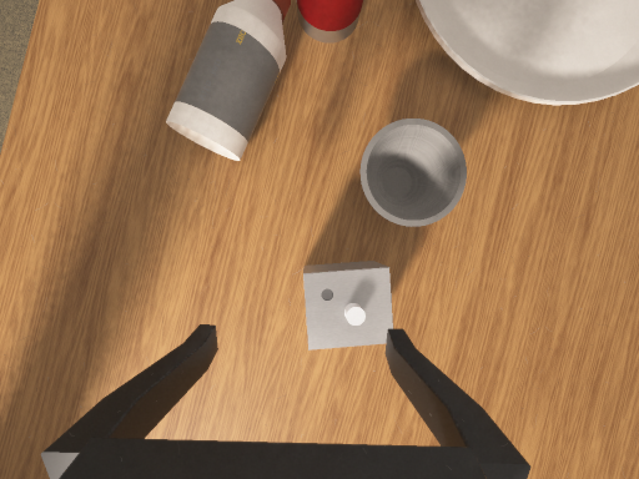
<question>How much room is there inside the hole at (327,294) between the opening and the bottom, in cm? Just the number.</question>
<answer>0.5</answer>
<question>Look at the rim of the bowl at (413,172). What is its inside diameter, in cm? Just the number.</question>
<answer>7.1</answer>
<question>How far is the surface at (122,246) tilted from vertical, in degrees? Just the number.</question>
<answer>90</answer>
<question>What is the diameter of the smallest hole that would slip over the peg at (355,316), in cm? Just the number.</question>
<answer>1.3</answer>
